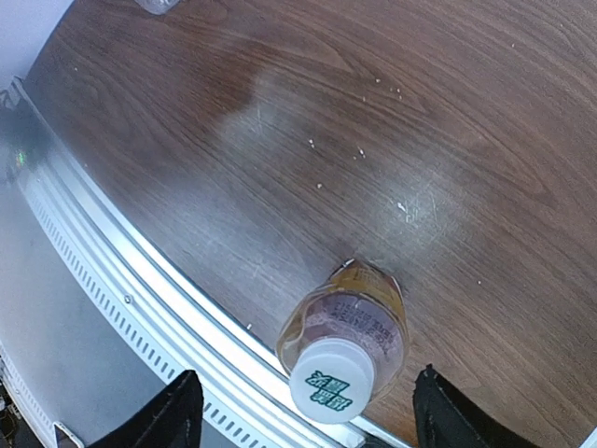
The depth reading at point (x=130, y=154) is 0.343 meters.
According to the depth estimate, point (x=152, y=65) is 0.345 meters from the camera.
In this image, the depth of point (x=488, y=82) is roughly 0.256 meters.
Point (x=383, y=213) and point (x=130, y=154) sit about 0.301 meters from each other.
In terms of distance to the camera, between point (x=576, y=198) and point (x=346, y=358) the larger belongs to point (x=576, y=198).
